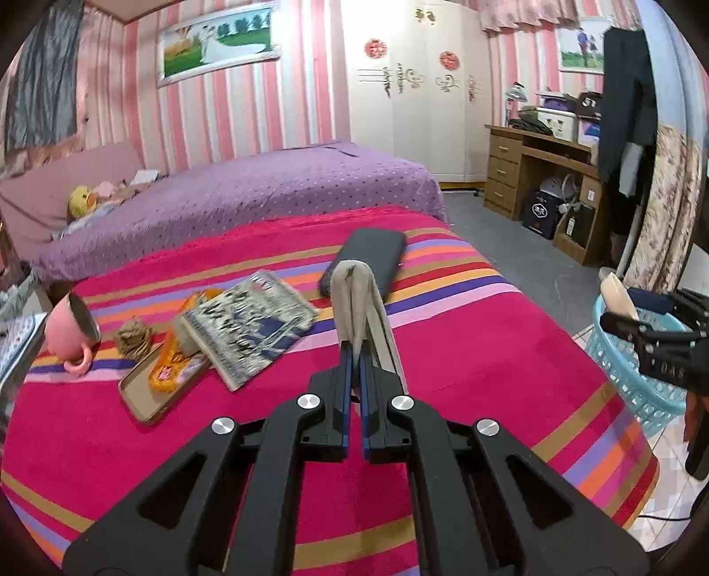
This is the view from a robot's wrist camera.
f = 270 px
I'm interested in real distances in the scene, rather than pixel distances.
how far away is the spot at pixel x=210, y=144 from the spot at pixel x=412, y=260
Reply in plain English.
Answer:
As the crow flies, the spot at pixel x=412, y=260 to the spot at pixel x=210, y=144 is 287.2 cm.
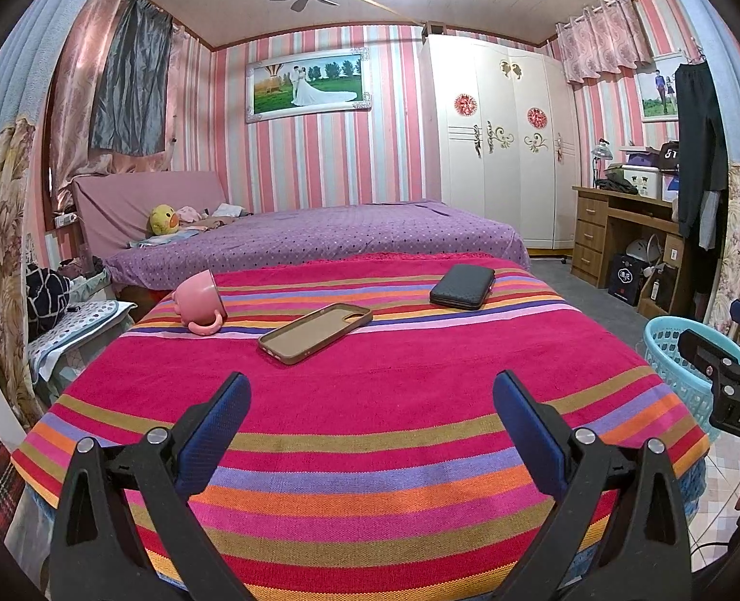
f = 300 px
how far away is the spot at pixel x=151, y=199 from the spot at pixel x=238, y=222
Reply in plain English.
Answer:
As the crow flies, the spot at pixel x=238, y=222 to the spot at pixel x=151, y=199 is 75.7 cm.
